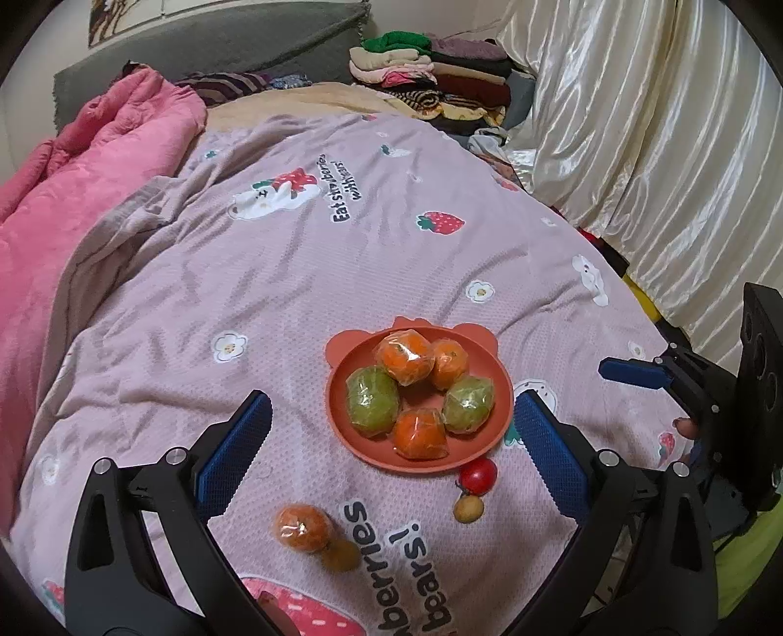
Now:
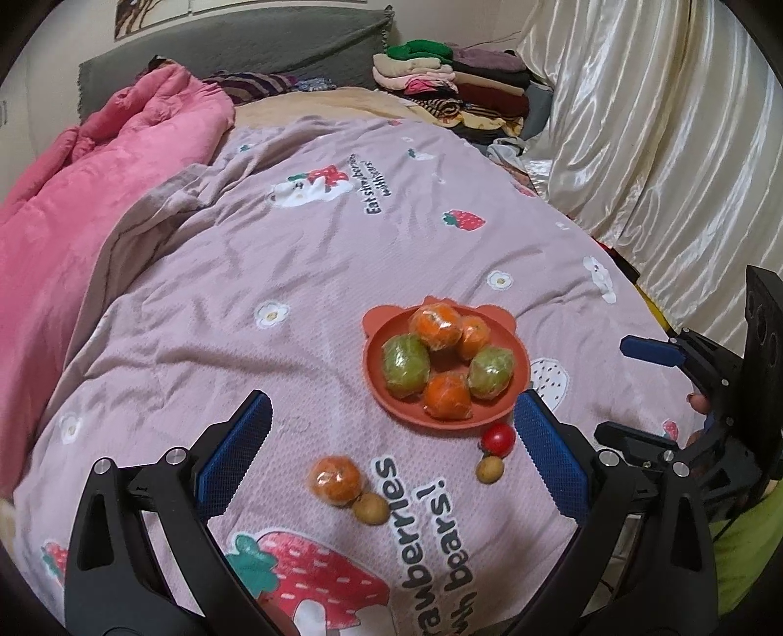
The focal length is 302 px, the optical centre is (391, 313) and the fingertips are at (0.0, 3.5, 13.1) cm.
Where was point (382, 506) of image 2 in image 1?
[351, 554]
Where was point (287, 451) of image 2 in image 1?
[250, 498]
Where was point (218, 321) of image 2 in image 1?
[175, 356]
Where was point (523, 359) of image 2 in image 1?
[506, 385]
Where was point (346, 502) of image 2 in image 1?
[314, 550]
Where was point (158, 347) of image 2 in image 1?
[119, 387]
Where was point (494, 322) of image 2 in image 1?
[472, 344]
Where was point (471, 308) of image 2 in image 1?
[447, 329]
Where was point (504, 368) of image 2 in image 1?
[482, 402]
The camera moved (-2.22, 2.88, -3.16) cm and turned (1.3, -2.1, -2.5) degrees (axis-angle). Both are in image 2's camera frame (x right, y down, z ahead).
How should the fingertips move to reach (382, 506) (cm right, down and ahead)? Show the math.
In image 1: (351, 554)
Lens distortion: too large to triangulate
Estimated depth ≈ 18.5 cm
Right of the camera ≈ -0.7 cm
Down from the camera ≈ 13.9 cm
From the fingertips = (right, down, depth) - fingertips = (-0.7, 13.9, 18.5) - (0.0, 3.5, 13.1) = (-0.7, 10.4, 5.4) cm
Is that point where the fingertips would close? no
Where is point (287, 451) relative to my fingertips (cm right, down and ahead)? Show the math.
In image 1: (250, 498)
Lens distortion: too large to triangulate
Estimated depth ≈ 20.7 cm
Right of the camera ≈ -8.1 cm
Down from the camera ≈ 10.7 cm
From the fingertips = (right, down, depth) - fingertips = (-8.1, 10.7, 20.7) - (0.0, 3.5, 13.1) = (-8.1, 7.2, 7.6) cm
Is that point where the fingertips would close? no
